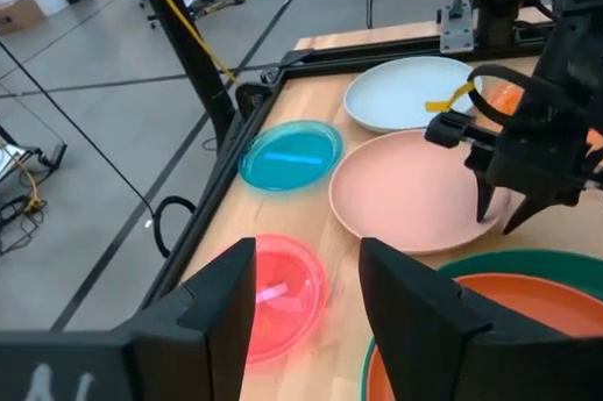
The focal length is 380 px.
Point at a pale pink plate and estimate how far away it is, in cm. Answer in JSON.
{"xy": [403, 186], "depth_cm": 47.7}
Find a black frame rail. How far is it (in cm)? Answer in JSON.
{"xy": [343, 59], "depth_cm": 73.0}
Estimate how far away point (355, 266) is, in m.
0.413
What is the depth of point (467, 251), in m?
0.389
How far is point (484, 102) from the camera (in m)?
0.336
